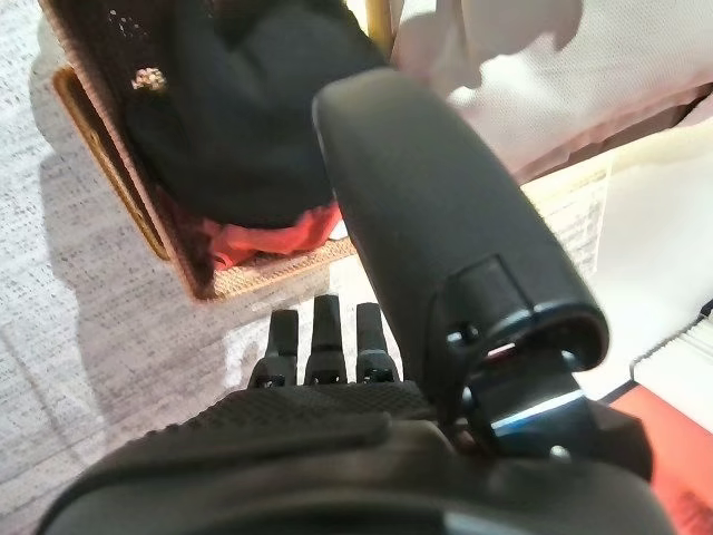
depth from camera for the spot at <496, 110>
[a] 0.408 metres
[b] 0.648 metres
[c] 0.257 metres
[a] 0.408 metres

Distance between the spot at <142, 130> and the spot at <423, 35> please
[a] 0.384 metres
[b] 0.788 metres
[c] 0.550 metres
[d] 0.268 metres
[a] 0.384 metres

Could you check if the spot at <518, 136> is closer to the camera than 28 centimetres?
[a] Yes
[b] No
[b] No

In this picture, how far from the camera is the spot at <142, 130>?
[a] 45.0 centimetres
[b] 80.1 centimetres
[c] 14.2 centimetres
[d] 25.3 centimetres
[a] 45.0 centimetres

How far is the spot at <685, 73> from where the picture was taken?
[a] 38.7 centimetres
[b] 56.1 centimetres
[a] 38.7 centimetres

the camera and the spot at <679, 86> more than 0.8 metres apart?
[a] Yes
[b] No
[b] No

